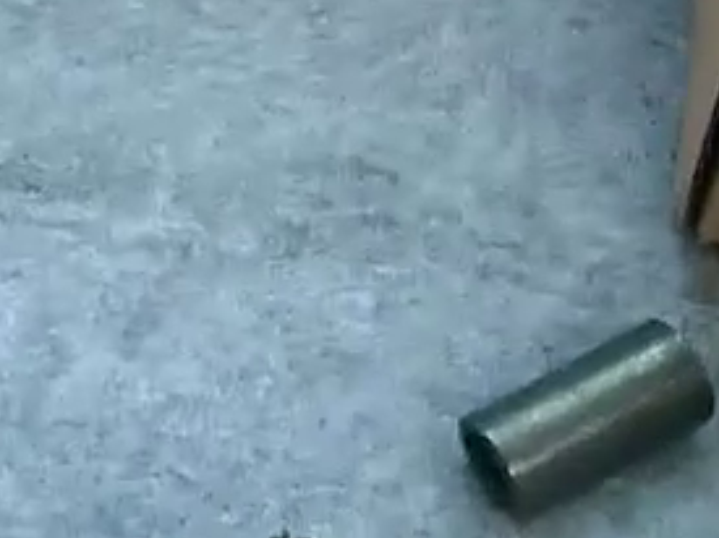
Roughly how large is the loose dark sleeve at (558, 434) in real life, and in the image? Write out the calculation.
Real size ≈ 3.6 cm
Opposite edges: (480, 476), (702, 359)
Size in the image = √((702 - 480)² + (476 - 359)²) = 251 px
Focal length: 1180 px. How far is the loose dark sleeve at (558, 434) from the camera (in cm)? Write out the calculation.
Distance = focal length × real size / size in the image = 1180 × 3.6 / 251 = 16.9 cm
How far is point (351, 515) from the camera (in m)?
0.18
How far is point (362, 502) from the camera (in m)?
0.18
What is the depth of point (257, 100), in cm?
21.4
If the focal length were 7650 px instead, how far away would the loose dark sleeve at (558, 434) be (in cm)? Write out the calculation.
Distance = focal length × real size / size in the image = 7650 × 3.6 / 251 = 109.7 cm
